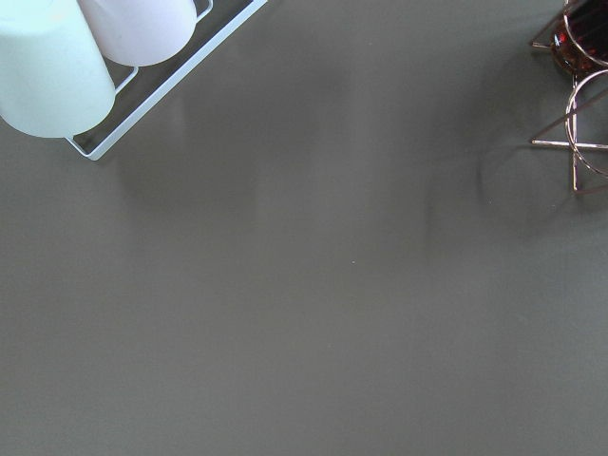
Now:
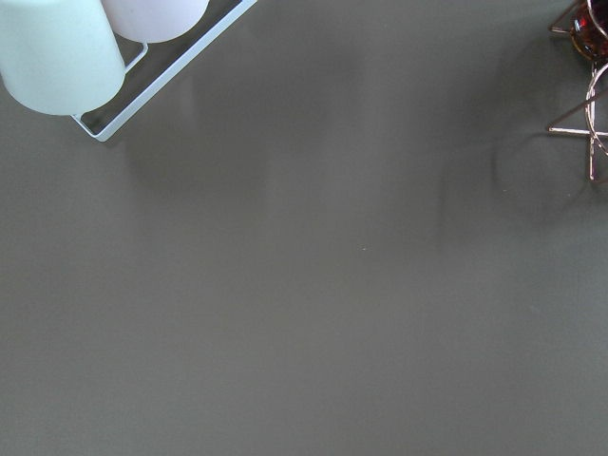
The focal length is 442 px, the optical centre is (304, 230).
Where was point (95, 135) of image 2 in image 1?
[87, 154]
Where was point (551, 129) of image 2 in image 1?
[534, 142]
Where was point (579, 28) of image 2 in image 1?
[558, 44]
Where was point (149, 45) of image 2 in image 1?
[139, 67]
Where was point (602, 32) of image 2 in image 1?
[580, 48]
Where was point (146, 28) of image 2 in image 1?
[135, 53]
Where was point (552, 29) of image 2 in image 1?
[533, 45]
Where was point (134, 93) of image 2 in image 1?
[125, 113]
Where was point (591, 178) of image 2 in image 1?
[574, 188]
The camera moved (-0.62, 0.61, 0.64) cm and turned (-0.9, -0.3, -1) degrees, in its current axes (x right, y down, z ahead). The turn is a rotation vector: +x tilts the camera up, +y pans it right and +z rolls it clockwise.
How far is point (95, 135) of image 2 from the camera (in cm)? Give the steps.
In image 1: (87, 154)
Lens distortion: small
With the camera's turn undone = (87, 154) rotated by (0.9, 0.3, 1) degrees = (91, 143)
Shift in y = 143 - 135 = 8 px, too small to triangulate
Depth ~ 36.9 cm
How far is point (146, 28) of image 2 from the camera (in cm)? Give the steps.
In image 1: (135, 53)
Lens distortion: small
With the camera's turn undone = (135, 53) rotated by (0.9, 0.3, 1) degrees = (140, 42)
Shift in y = 42 - 28 = 14 px
Pixels from centre = 42 - 230 = -188 px
Depth = (focal length * move down - pixels from centre * move ahead) / shift = (442 * 0.61 - (-188) * 0.64) / 14 = (269.62 - (-120.32)) / 14 = 389.94 / 14 = 27.9 cm
